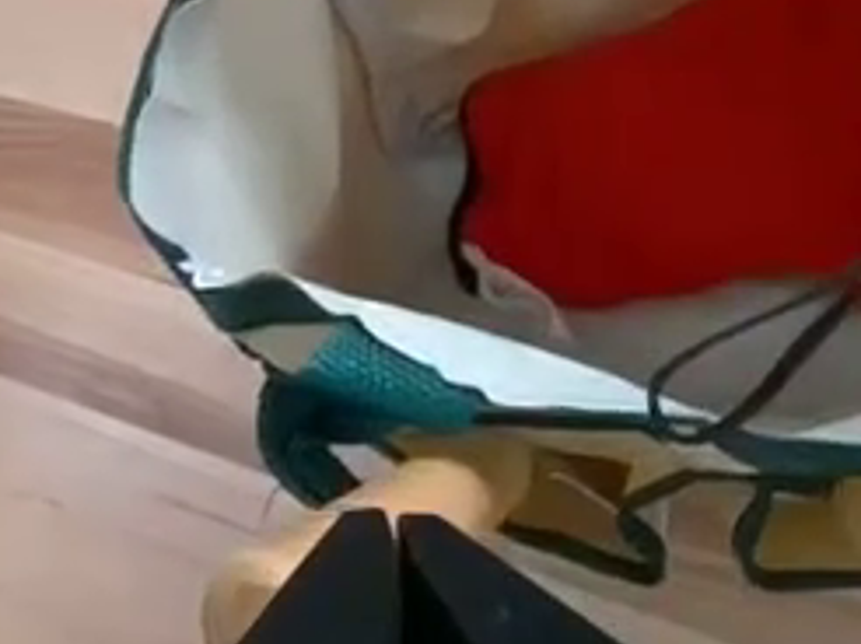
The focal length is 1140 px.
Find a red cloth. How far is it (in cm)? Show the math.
Position in the image: (712, 152)
Edge pixels: (694, 6), (836, 271)
Apparent size = √((836 − 694)² + (271 − 6)²) = 301 px
Real size ≈ 7.0 cm
Distance from the camera = focal length × real size / apparent size = 1140 × 7.0 / 301 = 26.5 cm
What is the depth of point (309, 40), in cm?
23.9
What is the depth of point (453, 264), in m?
0.310
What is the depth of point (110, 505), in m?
0.348
